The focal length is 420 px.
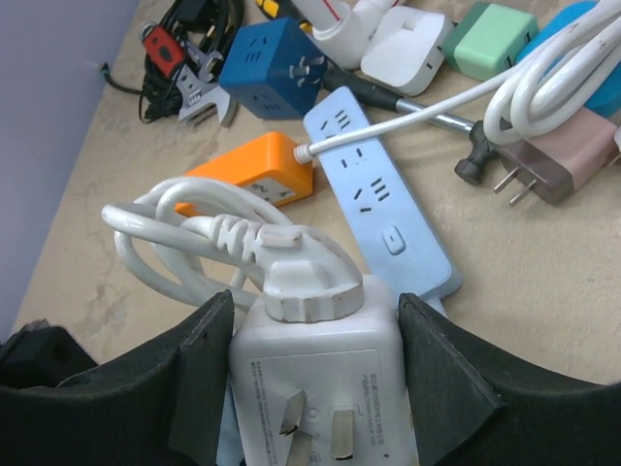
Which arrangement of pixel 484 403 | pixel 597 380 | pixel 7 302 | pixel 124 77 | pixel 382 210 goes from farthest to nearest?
pixel 124 77, pixel 7 302, pixel 382 210, pixel 597 380, pixel 484 403

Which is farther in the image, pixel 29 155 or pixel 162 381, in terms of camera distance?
pixel 29 155

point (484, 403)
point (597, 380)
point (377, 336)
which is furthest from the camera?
point (597, 380)

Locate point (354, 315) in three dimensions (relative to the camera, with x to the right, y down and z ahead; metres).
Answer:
(0.013, 0.024, 0.124)

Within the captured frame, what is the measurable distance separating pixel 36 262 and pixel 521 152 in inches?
24.35

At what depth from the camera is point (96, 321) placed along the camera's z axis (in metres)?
0.448

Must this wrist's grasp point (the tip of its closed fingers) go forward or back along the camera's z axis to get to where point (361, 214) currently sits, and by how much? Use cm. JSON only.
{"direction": "forward", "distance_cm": 11.9}

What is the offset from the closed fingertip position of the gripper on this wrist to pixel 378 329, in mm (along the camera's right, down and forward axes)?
(16, -1, -29)

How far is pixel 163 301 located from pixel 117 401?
0.348 meters

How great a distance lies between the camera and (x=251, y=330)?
125 millimetres

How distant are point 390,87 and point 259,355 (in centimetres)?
24.9

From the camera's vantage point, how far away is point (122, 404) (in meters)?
0.067

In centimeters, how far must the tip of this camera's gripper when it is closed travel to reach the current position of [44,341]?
9.9

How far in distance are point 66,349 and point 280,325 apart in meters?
0.091

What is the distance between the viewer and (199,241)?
5.23 inches

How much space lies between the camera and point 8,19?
1.860 ft

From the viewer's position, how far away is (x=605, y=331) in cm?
19.7

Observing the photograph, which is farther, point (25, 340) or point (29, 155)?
point (29, 155)

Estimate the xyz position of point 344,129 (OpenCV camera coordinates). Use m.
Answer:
(0.024, -0.072, 0.296)

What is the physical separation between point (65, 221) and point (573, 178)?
584 millimetres

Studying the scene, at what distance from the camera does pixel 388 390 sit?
0.121 meters

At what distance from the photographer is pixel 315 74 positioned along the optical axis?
0.352 m

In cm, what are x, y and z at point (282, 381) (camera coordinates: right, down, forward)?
(-0.8, 4.3, 12.3)

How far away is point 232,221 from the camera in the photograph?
12.9 centimetres

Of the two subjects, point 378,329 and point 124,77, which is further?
point 124,77

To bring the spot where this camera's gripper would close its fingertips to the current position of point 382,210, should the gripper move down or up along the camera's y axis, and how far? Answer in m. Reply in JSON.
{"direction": "up", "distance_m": 0.042}

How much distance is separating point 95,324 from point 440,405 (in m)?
0.434
